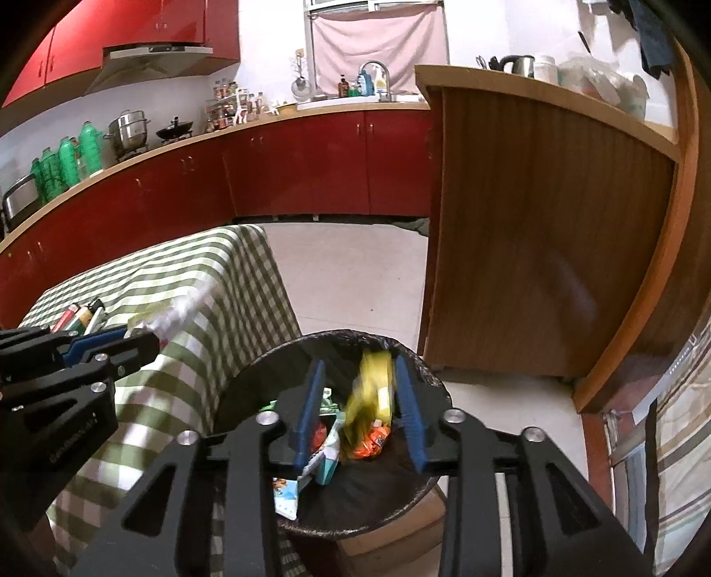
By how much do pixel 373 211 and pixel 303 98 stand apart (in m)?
1.17

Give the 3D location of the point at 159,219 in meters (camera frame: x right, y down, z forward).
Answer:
(-1.146, -0.458, 1.201)

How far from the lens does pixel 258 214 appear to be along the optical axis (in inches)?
73.33

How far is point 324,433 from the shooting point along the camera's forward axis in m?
0.29

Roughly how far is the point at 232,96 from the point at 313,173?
1.18 metres

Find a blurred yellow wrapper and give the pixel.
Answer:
[371, 391]

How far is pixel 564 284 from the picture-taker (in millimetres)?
483

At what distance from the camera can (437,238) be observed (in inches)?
21.01

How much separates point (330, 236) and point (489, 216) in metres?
1.25

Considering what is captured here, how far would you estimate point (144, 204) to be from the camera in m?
1.07

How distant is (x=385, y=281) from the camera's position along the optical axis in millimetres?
1214

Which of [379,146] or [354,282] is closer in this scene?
[354,282]

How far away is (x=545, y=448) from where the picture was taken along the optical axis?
0.184ft

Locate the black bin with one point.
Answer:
(427,377)

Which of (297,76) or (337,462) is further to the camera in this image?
(297,76)

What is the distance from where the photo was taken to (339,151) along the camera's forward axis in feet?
4.77

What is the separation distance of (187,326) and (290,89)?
2273 mm

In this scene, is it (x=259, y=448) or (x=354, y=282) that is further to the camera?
(x=354, y=282)

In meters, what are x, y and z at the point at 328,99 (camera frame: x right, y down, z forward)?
(-0.245, -1.568, 1.716)
